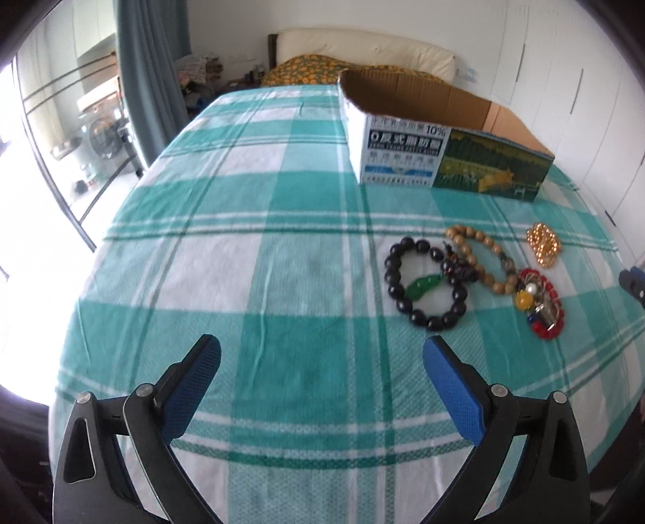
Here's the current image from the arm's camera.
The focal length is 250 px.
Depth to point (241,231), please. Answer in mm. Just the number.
210
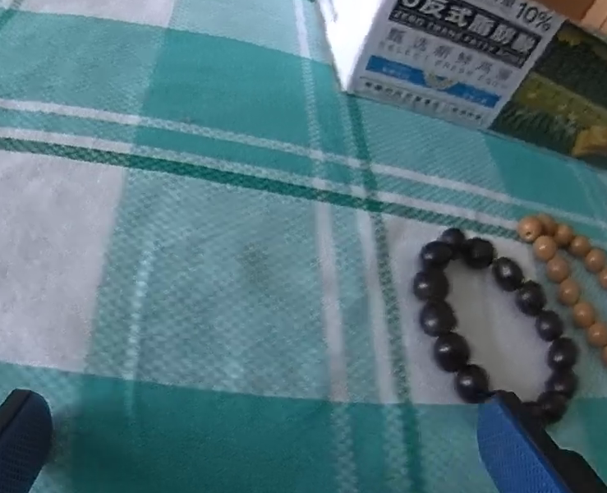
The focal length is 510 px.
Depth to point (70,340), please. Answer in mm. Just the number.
121
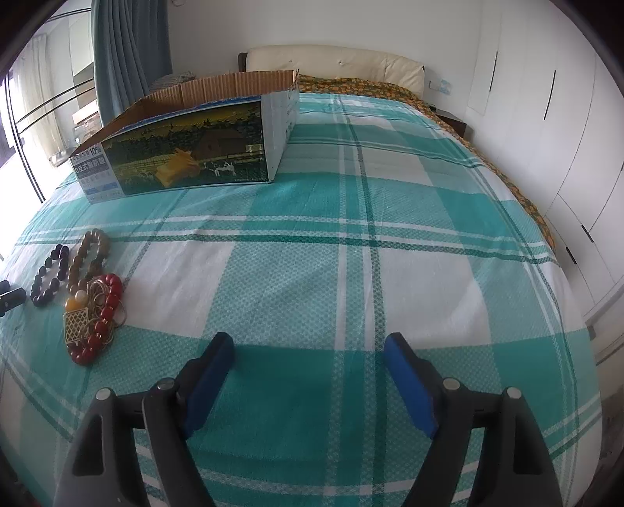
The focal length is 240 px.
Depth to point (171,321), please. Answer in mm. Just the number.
126
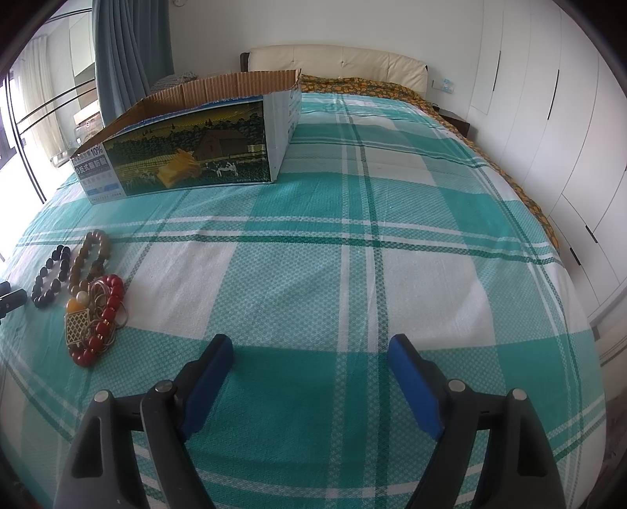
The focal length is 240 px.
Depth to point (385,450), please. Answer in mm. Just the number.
84
